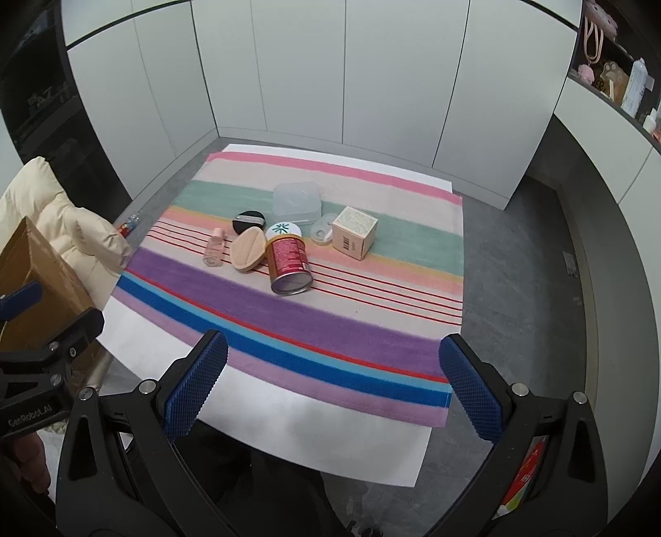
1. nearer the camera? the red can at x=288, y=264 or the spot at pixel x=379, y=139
red can at x=288, y=264
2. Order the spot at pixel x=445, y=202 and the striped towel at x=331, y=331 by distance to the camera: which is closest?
striped towel at x=331, y=331
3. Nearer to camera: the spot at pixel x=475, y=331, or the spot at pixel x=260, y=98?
spot at pixel x=475, y=331
